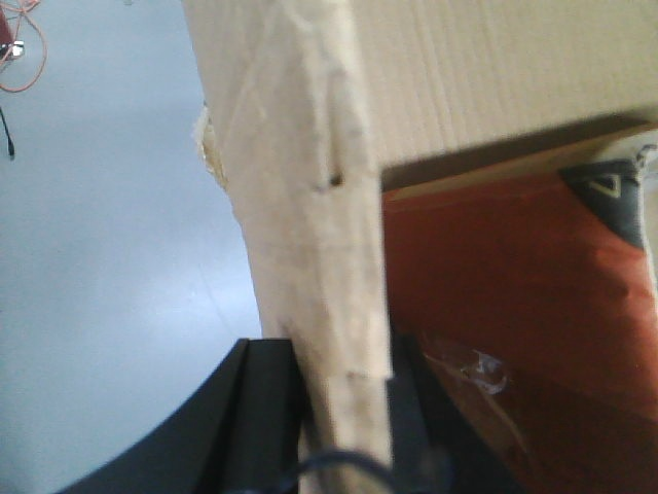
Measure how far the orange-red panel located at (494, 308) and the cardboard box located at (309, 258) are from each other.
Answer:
14.3 cm
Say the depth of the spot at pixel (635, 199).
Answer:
16.3 cm
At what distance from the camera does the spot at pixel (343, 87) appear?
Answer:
7.6 cm
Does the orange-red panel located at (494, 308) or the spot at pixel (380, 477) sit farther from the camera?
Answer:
the orange-red panel located at (494, 308)
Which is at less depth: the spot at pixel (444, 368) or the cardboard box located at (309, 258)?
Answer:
the cardboard box located at (309, 258)
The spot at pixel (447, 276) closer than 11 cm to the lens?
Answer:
nope
